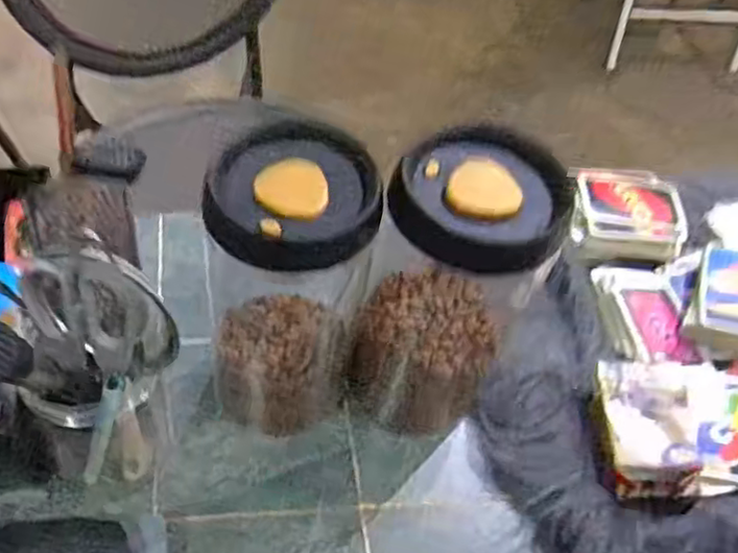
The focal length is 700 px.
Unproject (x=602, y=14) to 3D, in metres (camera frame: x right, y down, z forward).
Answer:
(0.733, -0.841, 2.424)

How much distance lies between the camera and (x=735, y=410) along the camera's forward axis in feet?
1.853

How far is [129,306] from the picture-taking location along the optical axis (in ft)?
1.188

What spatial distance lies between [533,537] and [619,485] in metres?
0.071

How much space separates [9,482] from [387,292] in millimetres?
302

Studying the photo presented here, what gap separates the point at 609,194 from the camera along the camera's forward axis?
662mm

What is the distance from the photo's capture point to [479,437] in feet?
1.767

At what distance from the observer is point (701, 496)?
52.5 centimetres

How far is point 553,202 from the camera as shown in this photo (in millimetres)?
404

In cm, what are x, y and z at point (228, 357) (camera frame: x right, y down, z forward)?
(-10.2, 5.8, 48.4)

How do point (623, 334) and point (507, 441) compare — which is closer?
point (507, 441)

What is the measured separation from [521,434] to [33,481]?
0.355 m

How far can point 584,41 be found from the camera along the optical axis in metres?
2.464

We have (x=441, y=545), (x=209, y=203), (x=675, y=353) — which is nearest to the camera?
(x=209, y=203)

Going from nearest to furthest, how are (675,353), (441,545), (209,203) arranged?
(209,203)
(441,545)
(675,353)

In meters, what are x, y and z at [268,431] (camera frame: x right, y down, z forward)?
(-0.078, 0.120, 0.523)

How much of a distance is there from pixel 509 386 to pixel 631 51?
2130 mm

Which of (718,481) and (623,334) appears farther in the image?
(623,334)

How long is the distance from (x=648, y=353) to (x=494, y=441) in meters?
0.153

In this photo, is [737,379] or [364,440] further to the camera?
[737,379]

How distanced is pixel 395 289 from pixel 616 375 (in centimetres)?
17.8

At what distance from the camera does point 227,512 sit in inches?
19.06

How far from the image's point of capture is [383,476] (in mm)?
518
